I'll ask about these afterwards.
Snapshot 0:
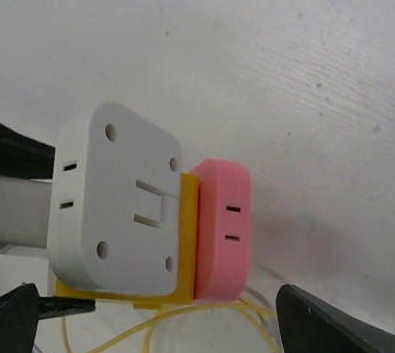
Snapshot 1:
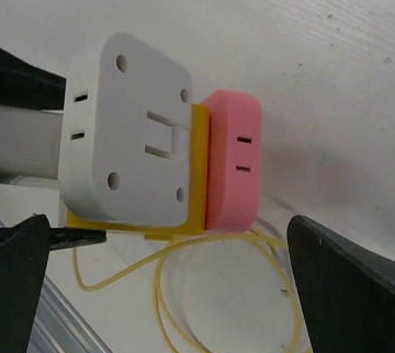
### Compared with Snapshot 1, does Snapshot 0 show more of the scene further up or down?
up

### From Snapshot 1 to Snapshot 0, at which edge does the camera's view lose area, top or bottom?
bottom

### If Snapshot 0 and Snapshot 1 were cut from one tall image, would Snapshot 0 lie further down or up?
up

